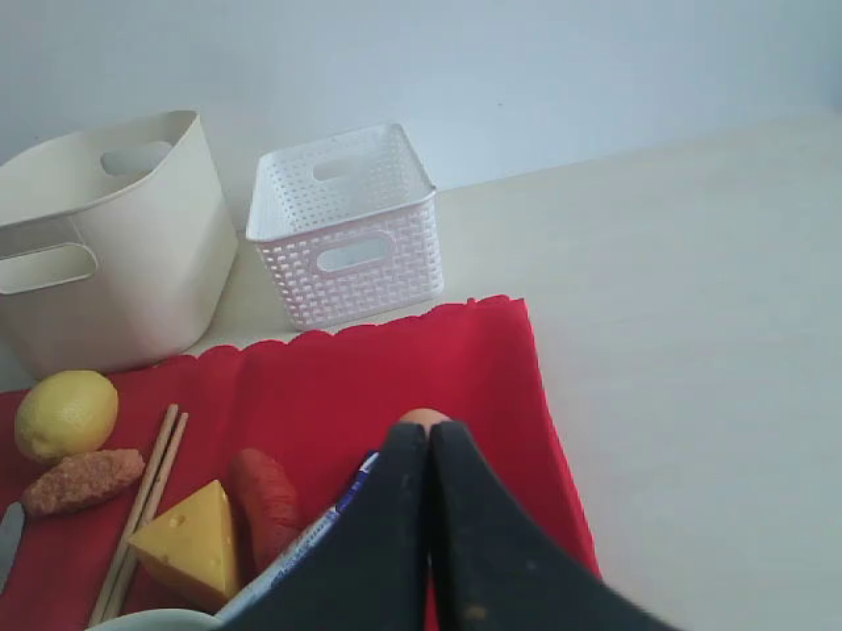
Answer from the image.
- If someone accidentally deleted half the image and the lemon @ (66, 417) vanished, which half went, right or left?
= left
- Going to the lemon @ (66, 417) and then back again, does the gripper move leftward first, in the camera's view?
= yes
